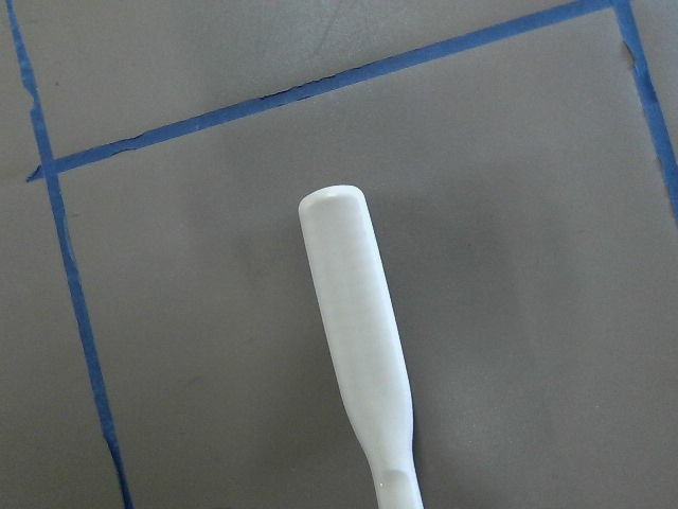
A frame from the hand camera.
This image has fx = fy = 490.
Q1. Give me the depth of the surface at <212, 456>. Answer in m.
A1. 0.340 metres.

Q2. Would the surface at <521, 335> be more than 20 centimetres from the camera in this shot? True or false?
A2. True.

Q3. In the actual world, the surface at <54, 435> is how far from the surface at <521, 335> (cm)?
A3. 33.5 centimetres.

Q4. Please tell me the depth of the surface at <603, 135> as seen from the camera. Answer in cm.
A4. 31.5 centimetres.

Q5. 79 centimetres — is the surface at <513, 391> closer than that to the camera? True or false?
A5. True.

